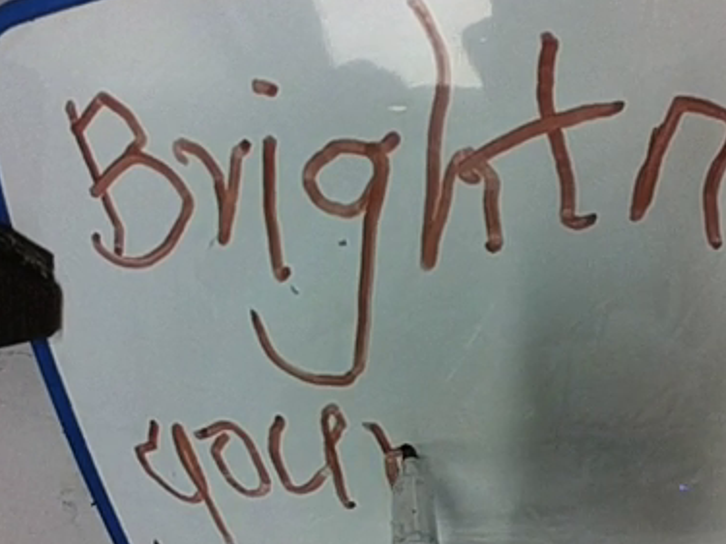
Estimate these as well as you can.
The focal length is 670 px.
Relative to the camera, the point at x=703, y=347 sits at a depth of 11.7 centimeters.
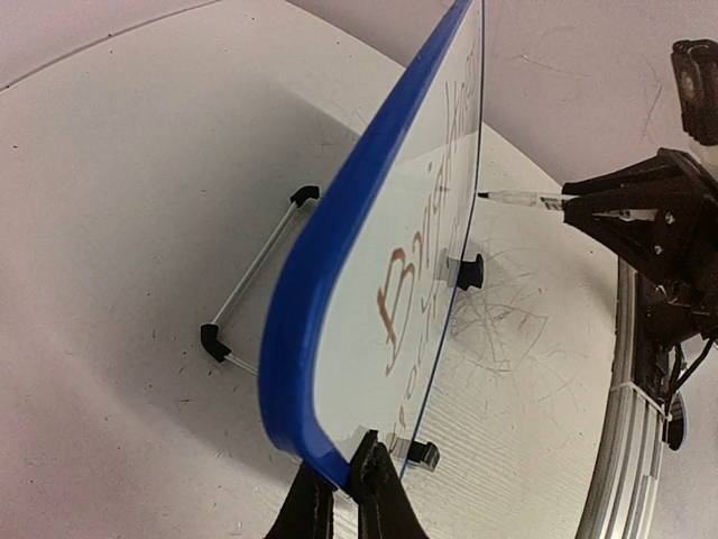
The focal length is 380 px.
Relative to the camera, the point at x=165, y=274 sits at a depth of 24.3 centimeters.
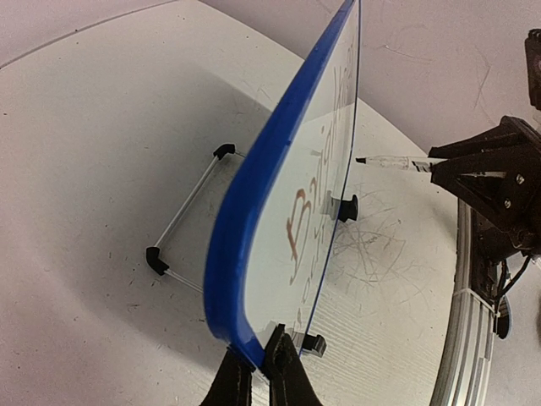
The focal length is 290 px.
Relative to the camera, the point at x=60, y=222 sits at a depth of 21.1 centimeters.
